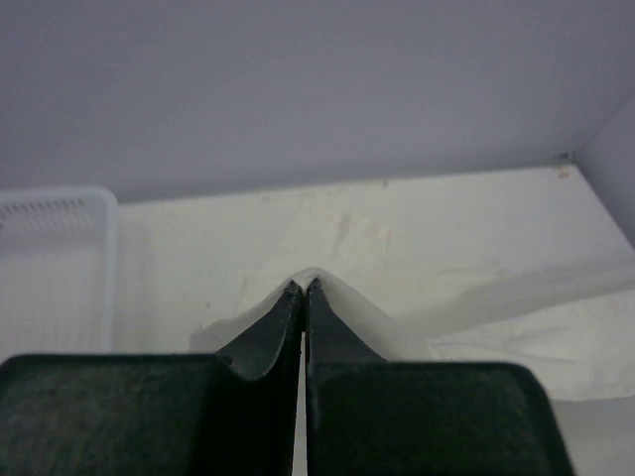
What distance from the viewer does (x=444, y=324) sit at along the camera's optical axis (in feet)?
2.002

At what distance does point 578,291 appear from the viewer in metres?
0.673

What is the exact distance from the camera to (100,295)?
568mm

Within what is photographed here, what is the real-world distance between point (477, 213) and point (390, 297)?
10.33 inches

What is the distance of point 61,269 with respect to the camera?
0.582 m

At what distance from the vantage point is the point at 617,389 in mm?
587

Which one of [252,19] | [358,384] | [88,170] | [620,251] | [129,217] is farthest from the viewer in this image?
[620,251]

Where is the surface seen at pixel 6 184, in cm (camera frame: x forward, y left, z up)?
(56.6, 47.0, 8.3)

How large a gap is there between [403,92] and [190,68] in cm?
30.6

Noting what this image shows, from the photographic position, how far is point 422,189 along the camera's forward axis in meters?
0.753

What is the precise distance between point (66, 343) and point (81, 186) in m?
0.223

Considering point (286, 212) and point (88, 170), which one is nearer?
point (88, 170)

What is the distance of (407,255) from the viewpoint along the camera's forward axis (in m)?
0.670

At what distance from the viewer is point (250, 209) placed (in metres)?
0.683

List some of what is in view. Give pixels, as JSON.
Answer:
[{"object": "white mesh basket", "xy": [55, 269]}]

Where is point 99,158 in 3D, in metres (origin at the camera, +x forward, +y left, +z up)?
(0.562, 0.329, 0.122)

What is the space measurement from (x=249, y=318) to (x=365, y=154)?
1.131ft

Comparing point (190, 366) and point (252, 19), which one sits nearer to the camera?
point (190, 366)
